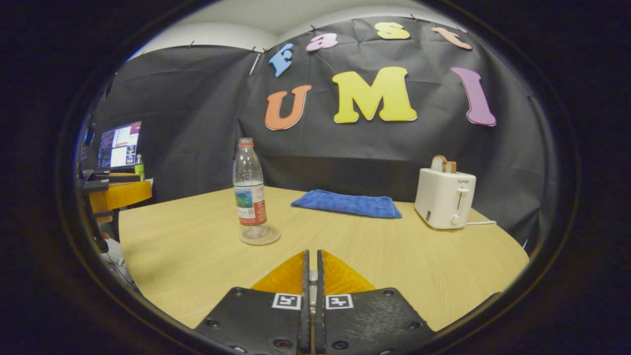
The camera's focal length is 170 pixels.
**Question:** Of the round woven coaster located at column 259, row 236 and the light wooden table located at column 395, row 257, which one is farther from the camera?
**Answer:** the round woven coaster

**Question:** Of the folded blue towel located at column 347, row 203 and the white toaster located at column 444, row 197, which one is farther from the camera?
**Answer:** the folded blue towel

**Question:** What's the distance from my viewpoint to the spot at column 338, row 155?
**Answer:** 66.7 cm

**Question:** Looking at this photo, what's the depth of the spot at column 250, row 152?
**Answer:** 29.9 cm

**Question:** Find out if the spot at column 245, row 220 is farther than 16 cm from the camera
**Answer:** yep

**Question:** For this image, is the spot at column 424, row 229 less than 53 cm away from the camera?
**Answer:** yep

